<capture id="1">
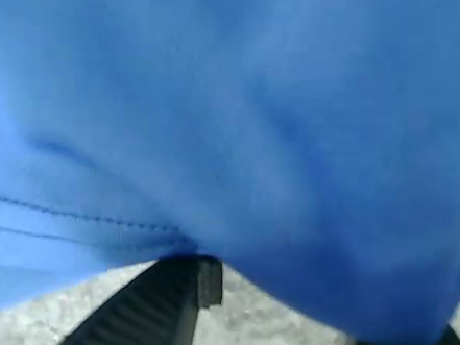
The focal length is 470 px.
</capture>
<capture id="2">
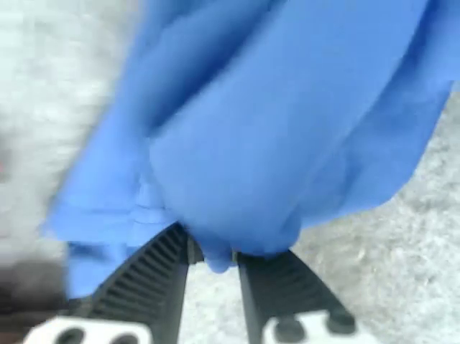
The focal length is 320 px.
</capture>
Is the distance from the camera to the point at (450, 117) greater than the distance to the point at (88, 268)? No
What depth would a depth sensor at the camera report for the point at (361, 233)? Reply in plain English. Seen from the camera, the point at (361, 233) lies at a depth of 0.18m.
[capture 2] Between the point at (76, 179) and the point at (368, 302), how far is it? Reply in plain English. The 3D distance between the point at (368, 302) and the point at (76, 179) comes to 0.18m.
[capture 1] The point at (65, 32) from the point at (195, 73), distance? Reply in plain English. The vector from the point at (65, 32) to the point at (195, 73) has a length of 0.03m.
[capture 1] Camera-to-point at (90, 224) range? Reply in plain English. The photo places the point at (90, 224) at a depth of 0.13m.
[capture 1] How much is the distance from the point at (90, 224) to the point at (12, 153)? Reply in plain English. The direct distance between the point at (90, 224) and the point at (12, 153) works out to 0.03m.
